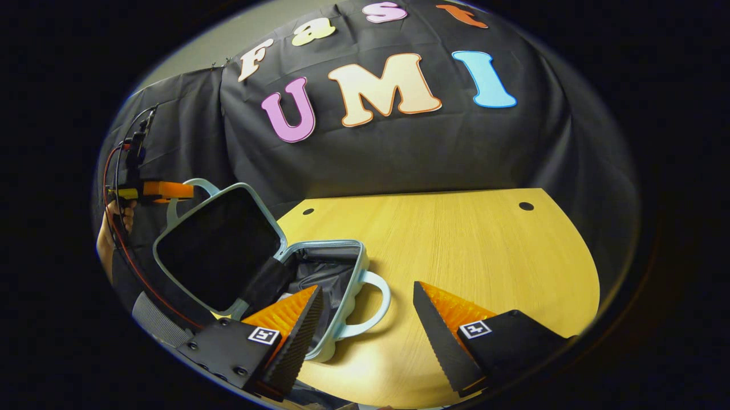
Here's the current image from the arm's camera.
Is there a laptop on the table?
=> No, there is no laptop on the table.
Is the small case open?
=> Yes, it's open
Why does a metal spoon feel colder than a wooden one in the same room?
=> Metal conducts heat away from your hand faster than wood does.
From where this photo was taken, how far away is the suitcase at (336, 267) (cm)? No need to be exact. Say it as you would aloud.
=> Forty-one centimetres
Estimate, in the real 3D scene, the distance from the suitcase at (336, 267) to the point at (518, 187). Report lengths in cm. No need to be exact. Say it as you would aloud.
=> Seventy-seven centimetres
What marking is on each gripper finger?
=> A black-and-white square tag
